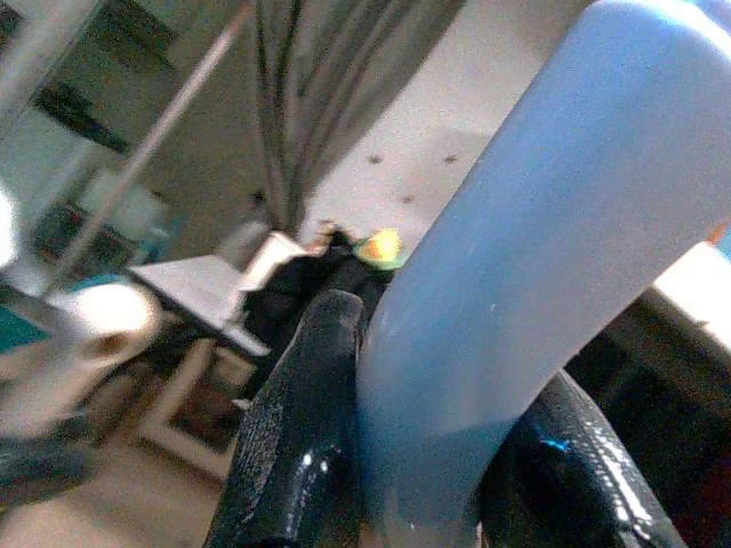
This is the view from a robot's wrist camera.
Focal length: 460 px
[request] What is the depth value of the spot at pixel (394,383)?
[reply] roughly 60 millimeters
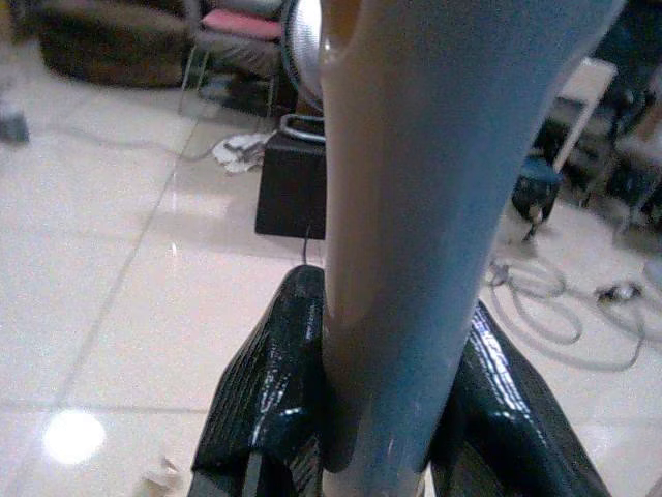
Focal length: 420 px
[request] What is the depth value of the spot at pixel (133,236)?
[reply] roughly 1132 millimeters
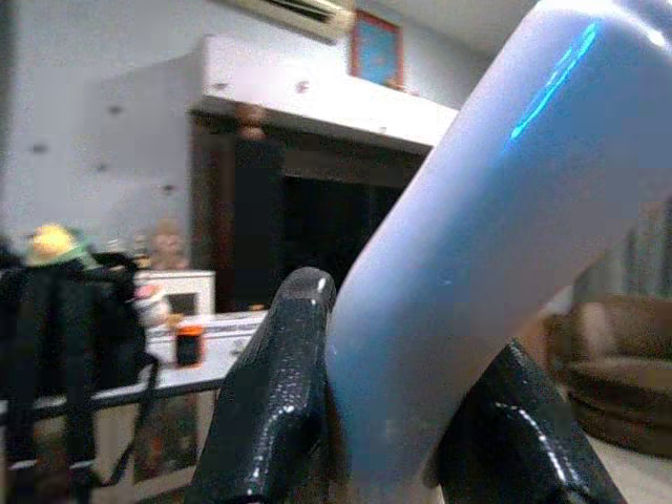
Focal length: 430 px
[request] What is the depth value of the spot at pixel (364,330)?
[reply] roughly 61 millimeters
